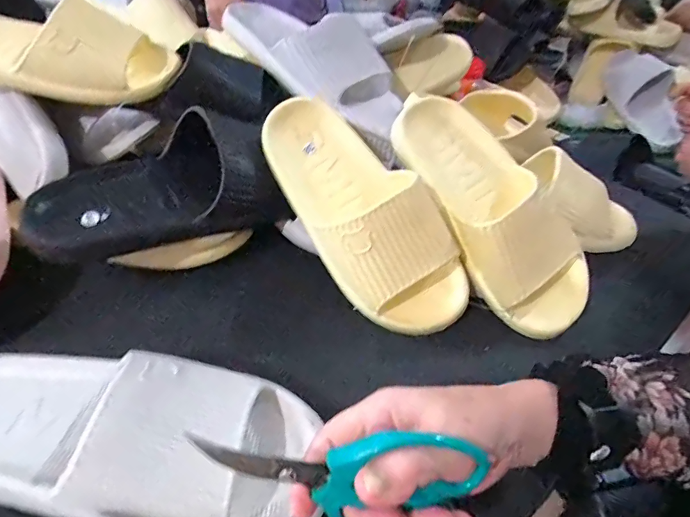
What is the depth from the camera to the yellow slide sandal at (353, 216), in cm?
38.4
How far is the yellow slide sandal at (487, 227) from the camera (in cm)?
39.9
